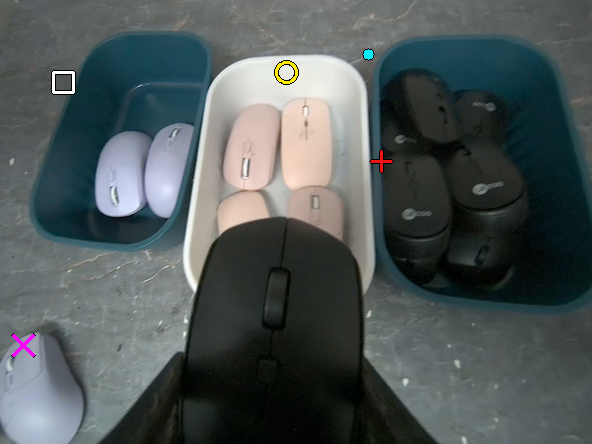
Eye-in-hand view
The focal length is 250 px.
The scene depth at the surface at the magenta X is 229mm.
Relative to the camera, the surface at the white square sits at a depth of 342mm.
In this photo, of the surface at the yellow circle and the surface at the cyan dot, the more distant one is the surface at the cyan dot.
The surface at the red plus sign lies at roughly 254mm from the camera.
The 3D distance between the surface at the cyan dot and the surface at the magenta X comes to 515mm.
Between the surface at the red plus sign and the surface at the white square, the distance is 467mm.
